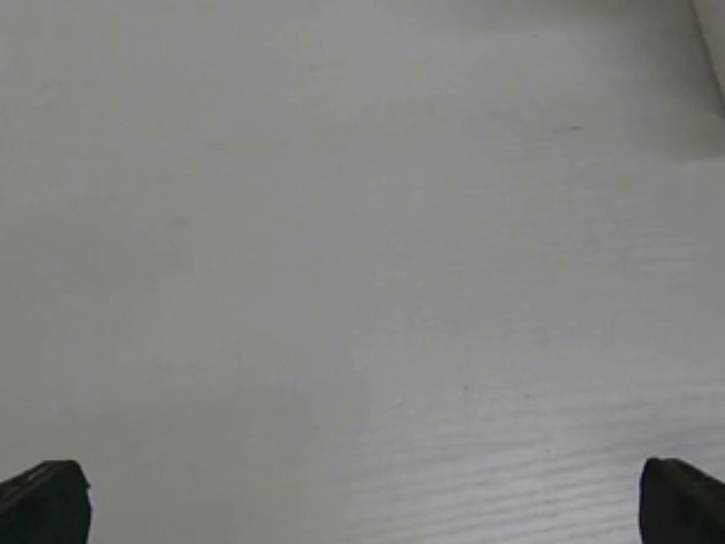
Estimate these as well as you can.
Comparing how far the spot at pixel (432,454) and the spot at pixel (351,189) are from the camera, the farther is the spot at pixel (351,189).
